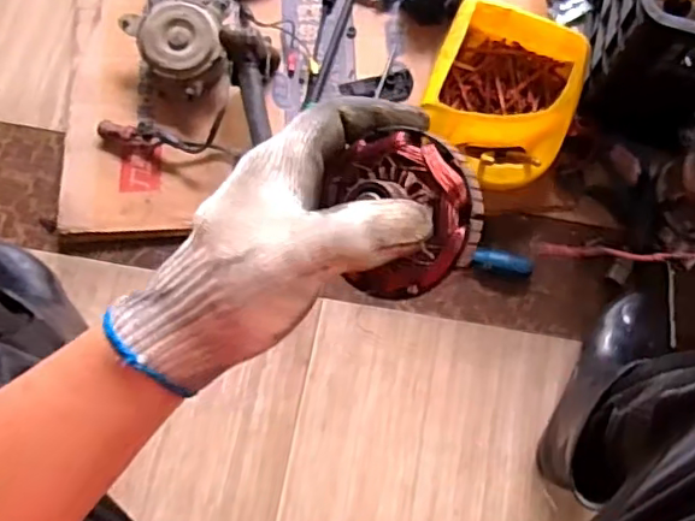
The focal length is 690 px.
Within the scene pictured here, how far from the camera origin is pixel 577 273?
843mm

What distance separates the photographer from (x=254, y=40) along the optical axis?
2.727 ft

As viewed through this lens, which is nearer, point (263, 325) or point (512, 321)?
point (263, 325)

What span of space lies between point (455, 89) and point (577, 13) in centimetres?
23.6

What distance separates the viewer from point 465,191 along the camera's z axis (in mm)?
295

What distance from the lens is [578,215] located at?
0.86 metres

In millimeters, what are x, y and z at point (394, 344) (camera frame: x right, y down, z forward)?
(61, 99, 839)

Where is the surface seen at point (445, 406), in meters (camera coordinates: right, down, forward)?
(0.120, 0.170, 0.828)

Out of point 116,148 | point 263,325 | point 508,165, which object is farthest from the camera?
point 116,148

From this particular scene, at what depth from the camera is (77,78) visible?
93.3cm

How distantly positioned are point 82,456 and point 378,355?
552 mm

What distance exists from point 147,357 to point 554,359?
629 mm

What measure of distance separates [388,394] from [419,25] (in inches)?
18.90

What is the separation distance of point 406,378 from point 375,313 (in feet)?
0.28

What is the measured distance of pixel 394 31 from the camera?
3.015 ft

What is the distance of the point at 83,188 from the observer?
886 mm

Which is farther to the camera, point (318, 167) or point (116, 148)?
point (116, 148)

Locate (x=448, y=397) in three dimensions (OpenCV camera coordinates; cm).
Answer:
(12.5, 16.1, 83.0)

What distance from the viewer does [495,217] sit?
2.786 feet

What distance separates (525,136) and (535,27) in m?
0.16

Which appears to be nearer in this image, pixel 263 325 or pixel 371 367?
pixel 263 325

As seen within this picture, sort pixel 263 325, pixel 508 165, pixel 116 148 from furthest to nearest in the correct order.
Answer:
pixel 116 148 → pixel 508 165 → pixel 263 325

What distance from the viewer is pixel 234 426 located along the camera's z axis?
82.2 centimetres
